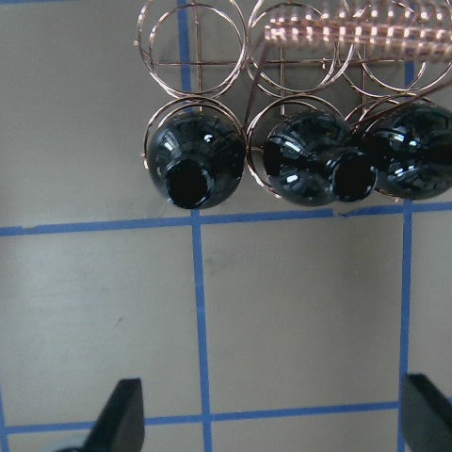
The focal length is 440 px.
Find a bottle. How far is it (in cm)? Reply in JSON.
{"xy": [421, 148], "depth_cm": 29.7}
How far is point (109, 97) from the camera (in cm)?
45.4
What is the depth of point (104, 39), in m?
0.444
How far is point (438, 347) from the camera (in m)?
0.514
